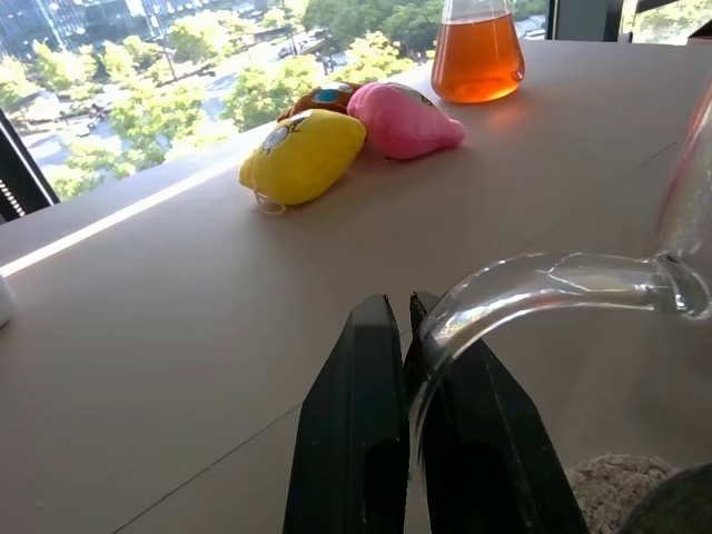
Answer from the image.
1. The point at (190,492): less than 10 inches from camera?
yes
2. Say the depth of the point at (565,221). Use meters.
0.266 meters
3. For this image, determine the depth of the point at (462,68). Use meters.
0.442 meters
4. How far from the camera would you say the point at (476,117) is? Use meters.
0.460 meters
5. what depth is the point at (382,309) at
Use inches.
3.3 inches
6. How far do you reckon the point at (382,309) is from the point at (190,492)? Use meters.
0.133 meters
